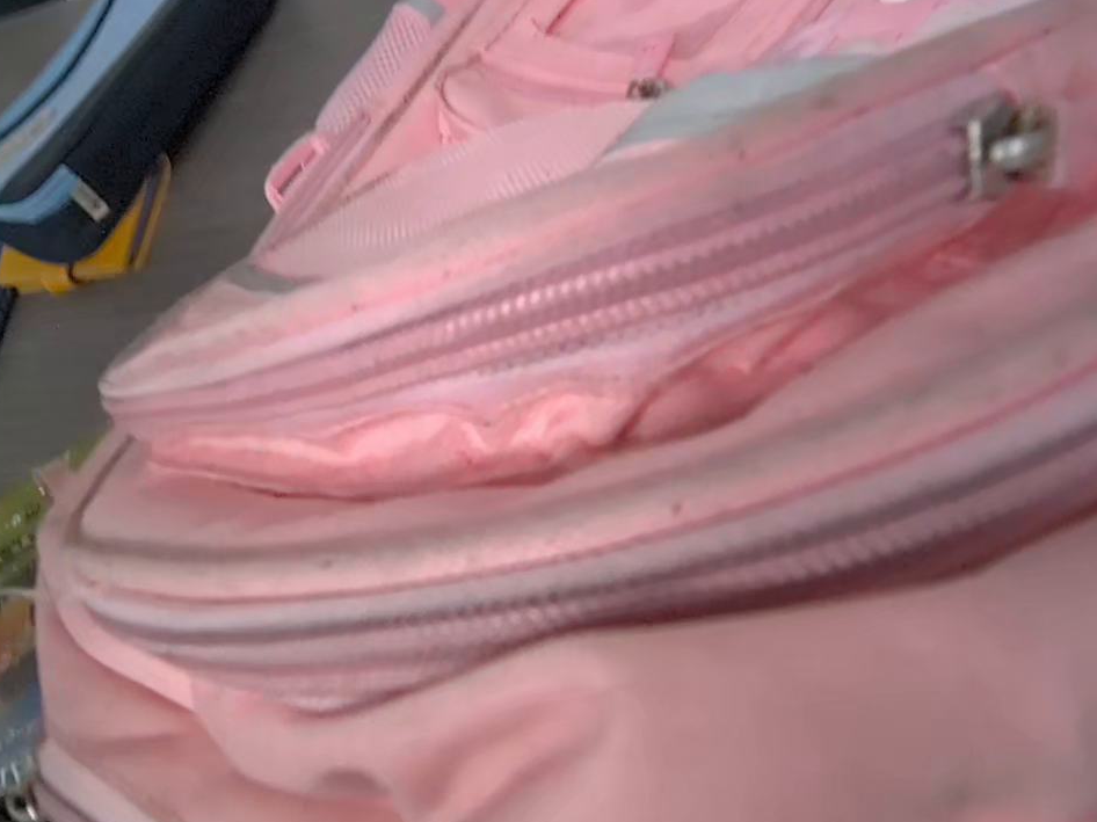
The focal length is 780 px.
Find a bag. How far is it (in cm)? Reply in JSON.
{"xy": [53, 169], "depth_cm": 41.2}
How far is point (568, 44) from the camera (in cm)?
33.2
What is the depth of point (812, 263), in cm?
10.0
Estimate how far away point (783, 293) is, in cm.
10.0
